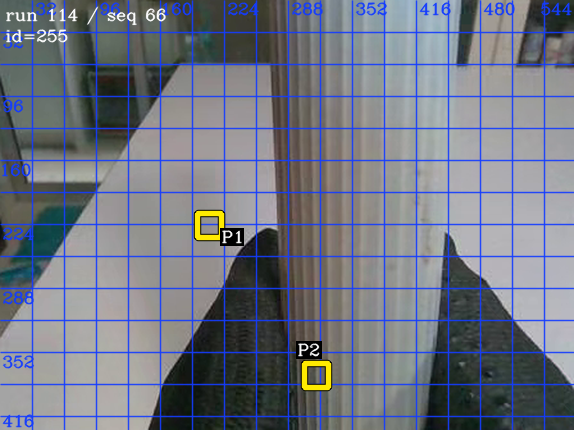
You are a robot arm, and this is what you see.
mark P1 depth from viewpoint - 37.5 cm
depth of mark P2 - 6.7 cm
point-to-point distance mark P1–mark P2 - 31.4 cm
